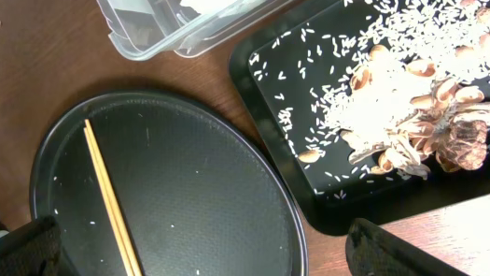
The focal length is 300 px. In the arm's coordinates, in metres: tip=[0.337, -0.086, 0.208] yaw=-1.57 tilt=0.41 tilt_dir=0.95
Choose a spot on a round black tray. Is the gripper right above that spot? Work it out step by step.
Round black tray: pixel (214, 222)
Going straight down, the gripper lands at: (276, 118)
Gap right in the picture ≈ -0.062 m
Gap up in the picture ≈ -0.122 m
Picture right, in the arm's axes = (cos(yaw), sin(yaw)) = (cos(-1.57), sin(-1.57)) = (0.001, -1.000)
Picture up, in the arm's axes = (-sin(yaw), cos(yaw)) = (1.000, 0.001)
Move = gap right * picture right + gap up * picture up = -0.062 * (0.001, -1.000) + (-0.122) * (1.000, 0.001) = (-0.122, 0.062) m
Goal = tip + move = (0.337, -0.086) + (-0.122, 0.062) = (0.215, -0.024) m
Length of the move = sqrt((-0.122)^2 + 0.062^2) = 0.137 m
Lined up (within 0.02 m)? 0.137 >= 0.02, so no
